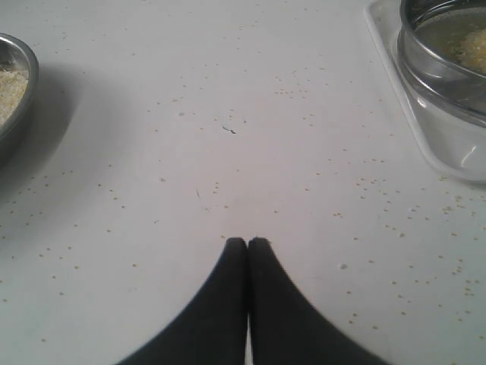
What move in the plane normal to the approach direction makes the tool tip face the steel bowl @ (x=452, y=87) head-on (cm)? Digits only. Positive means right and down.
+16.8, -2.4

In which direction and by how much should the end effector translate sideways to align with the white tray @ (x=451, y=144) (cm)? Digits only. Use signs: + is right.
+16.3

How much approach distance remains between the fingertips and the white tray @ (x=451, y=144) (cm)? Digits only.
18.4

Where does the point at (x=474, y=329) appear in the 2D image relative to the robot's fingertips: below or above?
below

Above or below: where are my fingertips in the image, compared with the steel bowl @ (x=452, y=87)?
below

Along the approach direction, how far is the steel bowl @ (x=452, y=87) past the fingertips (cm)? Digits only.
20.6

